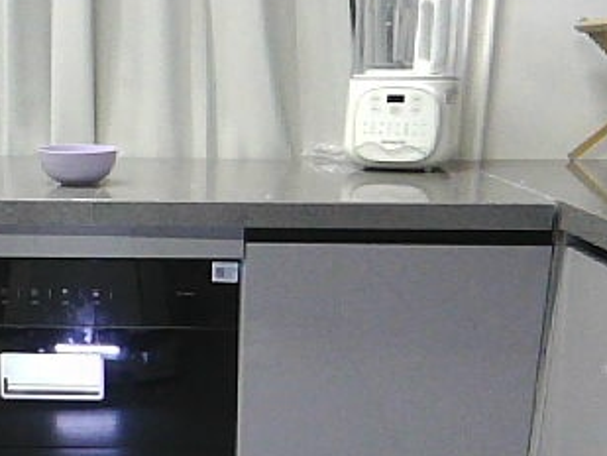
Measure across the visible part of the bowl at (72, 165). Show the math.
True size ≈ 11.5 cm
Edge pixels: (42, 165), (114, 165)
Apparent size = 114 - 42 = 72 px
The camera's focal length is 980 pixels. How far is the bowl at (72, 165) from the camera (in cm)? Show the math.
Distance from the camera = focal length × true size / apparent size = 980 × 11.5 / 72 = 156.5 cm
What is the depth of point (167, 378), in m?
1.54
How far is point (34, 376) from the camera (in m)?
1.54
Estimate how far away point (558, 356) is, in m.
1.44
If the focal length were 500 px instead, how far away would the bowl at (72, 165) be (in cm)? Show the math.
Distance from the camera = focal length × true size / apparent size = 500 × 11.5 / 72 = 79.9 cm
